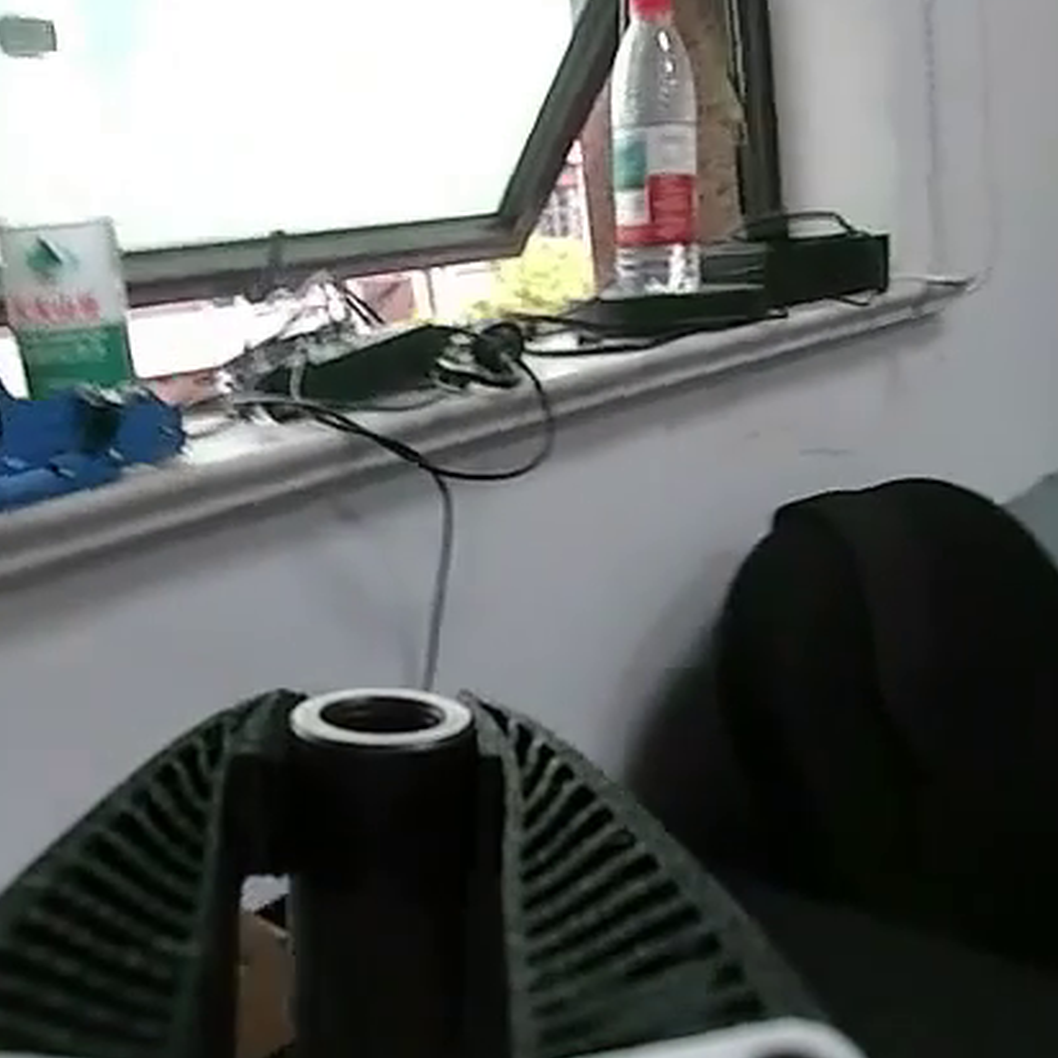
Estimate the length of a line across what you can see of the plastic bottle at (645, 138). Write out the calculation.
Physical size ≈ 5.8 cm
Opposite edges: (615, 138), (697, 138)
Apparent size = 697 - 615 = 82 px
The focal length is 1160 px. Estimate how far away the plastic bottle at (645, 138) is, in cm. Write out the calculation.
Depth = focal length * physical size / apparent size = 1160 * 5.8 / 82 = 82.0 cm
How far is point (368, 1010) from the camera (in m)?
0.124
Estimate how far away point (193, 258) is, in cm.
97.6
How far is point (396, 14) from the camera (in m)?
1.018
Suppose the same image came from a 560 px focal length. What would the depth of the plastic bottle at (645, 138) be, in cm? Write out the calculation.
Depth = focal length * physical size / apparent size = 560 * 5.8 / 82 = 39.6 cm
